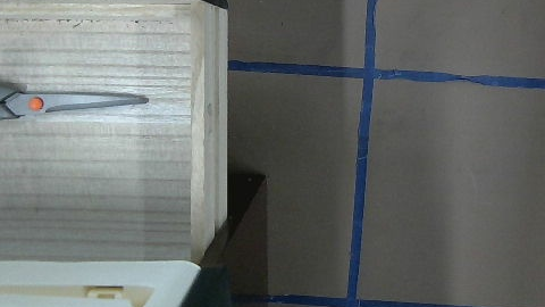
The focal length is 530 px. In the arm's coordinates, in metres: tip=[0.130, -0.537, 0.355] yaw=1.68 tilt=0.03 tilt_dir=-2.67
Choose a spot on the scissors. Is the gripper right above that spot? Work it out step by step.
Scissors: pixel (2, 101)
Where the gripper would land: (365, 114)
Gap right in the image ≈ -0.274 m
Gap up in the image ≈ 0.033 m
Image right, in the arm's axes = (cos(yaw), sin(yaw)) = (cos(1.68), sin(1.68)) = (-0.109, 0.994)
Image up, in the arm's axes = (-sin(yaw), cos(yaw)) = (-0.994, -0.109)
Move = gap right * image right + gap up * image up = -0.274 * (-0.109, 0.994) + 0.033 * (-0.994, -0.109) = (-0.003, -0.276) m
Goal = tip + move = (0.130, -0.537) + (-0.003, -0.276) = (0.127, -0.813) m
Length of the move = sqrt((-0.003)^2 + (-0.276)^2) = 0.276 m
Lined up (within 0.02 m)? 0.276 >= 0.02, so no
